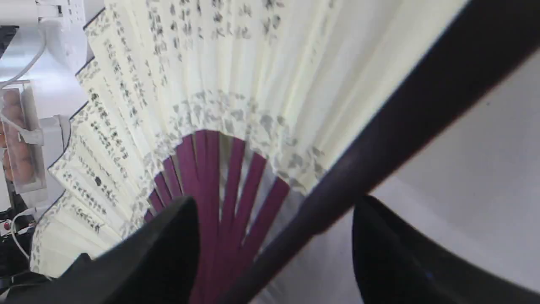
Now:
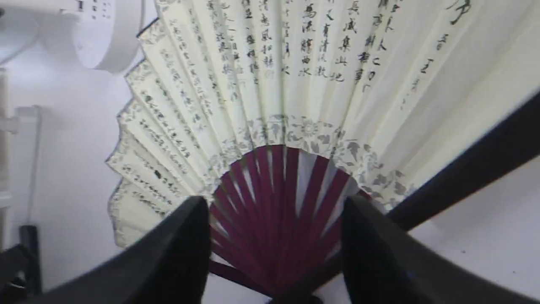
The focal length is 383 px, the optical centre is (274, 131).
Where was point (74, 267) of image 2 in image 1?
hidden
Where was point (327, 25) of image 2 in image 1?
out of view
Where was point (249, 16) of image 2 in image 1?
out of view
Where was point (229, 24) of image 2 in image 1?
out of view
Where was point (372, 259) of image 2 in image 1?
on the gripper
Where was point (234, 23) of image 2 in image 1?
out of view
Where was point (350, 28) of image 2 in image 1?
out of view
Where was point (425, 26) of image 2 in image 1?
out of view
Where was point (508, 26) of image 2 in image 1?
out of view
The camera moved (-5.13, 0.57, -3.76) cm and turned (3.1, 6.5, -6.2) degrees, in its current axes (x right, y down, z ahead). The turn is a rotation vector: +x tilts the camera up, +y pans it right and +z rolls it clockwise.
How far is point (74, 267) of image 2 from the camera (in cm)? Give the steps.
Match in image 1: hidden, so can't triangulate
Depth by eye ≈ 64.1 cm
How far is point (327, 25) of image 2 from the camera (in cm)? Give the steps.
Match in image 1: out of view, so can't triangulate
Depth by eye ≈ 22.1 cm
